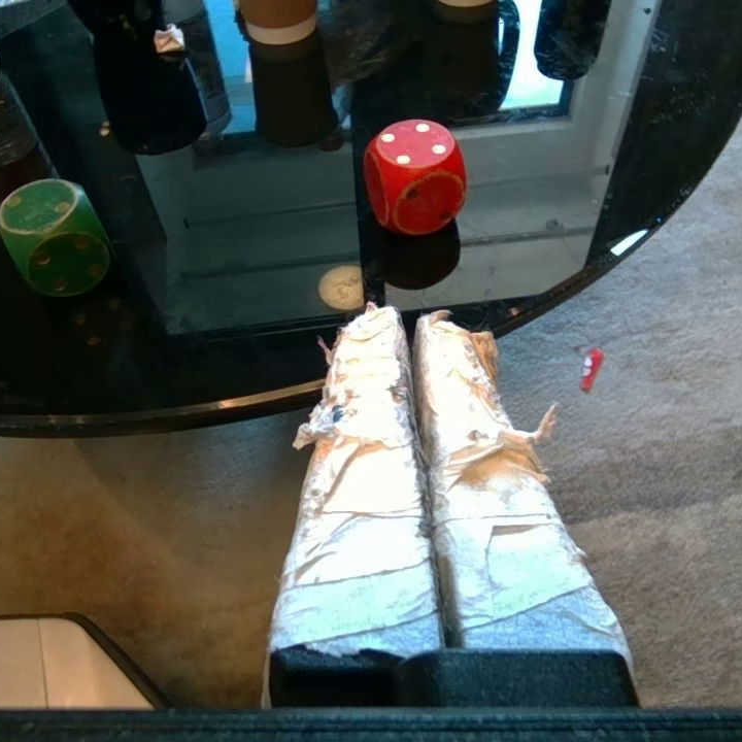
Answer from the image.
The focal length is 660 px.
Q1. Compared with the red die located at column 414, row 168, which side edge of the frame is the green die located at column 53, row 233 farther from, left or right?
A1. right

Q2. Pulling a string tight with the green die located at column 53, row 233 as the anchor and the red die located at column 414, row 168 as the far end, which way does it stretch in the image, right or left?
A2. right

